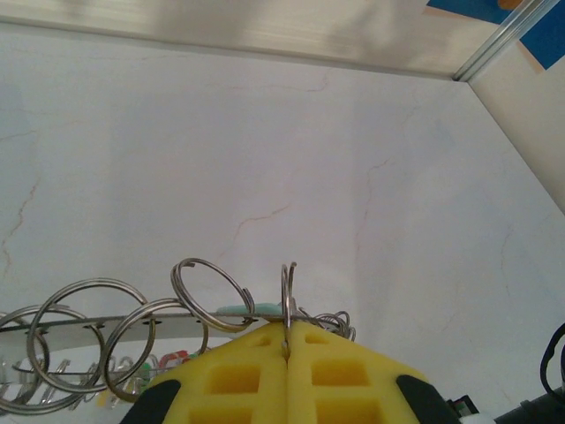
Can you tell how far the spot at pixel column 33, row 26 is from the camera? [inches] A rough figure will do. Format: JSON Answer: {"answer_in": 18}
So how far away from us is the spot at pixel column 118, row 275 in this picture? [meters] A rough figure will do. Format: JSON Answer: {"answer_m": 0.33}
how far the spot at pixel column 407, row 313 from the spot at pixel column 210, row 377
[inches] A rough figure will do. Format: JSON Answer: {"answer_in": 16}
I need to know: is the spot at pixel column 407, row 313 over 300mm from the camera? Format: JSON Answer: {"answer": true}
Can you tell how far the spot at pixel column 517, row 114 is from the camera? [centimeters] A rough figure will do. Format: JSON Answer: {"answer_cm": 79}
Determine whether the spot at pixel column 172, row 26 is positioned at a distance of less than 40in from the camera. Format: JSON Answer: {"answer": true}
